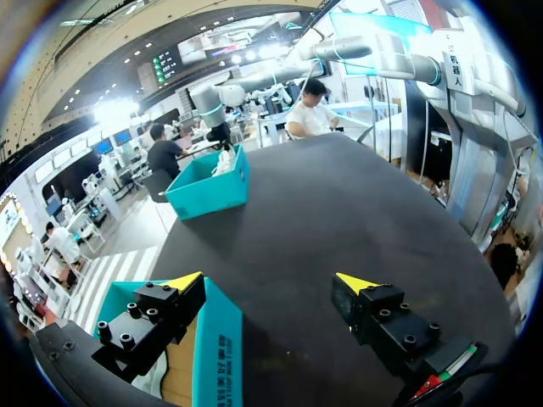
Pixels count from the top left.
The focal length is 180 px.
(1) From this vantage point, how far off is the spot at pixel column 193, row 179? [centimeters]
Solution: Around 87.7 cm.
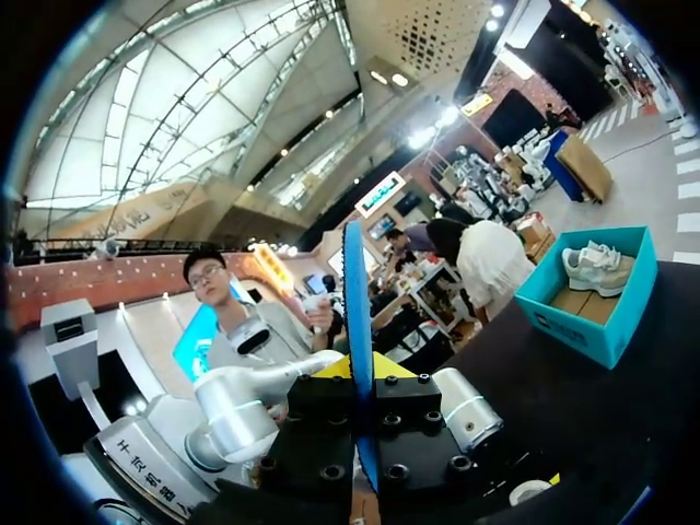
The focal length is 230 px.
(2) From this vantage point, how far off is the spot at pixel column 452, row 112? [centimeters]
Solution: Around 481.7 cm.
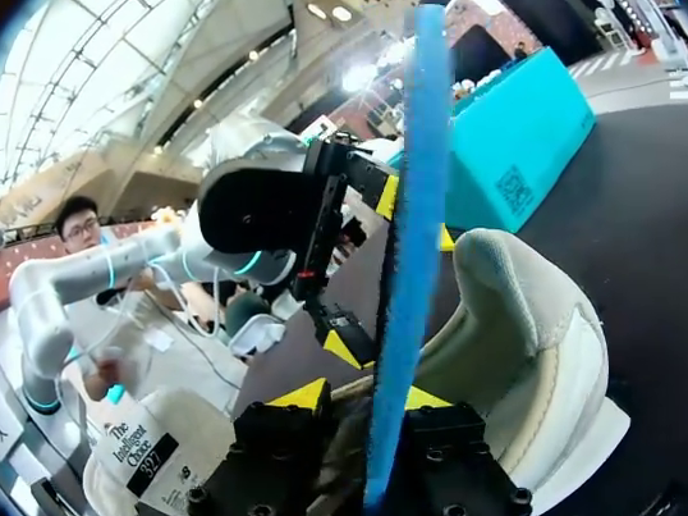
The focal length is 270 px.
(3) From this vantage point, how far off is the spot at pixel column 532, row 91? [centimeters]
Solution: Around 22.8 cm.
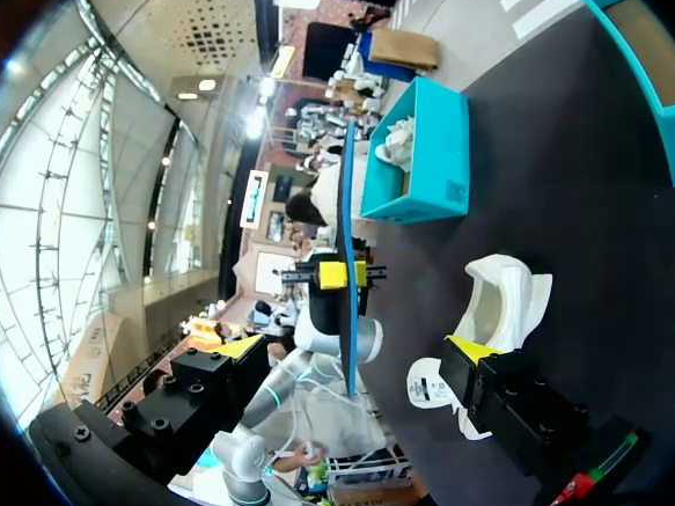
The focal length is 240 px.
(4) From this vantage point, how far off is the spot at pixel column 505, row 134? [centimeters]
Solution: Around 33.0 cm.
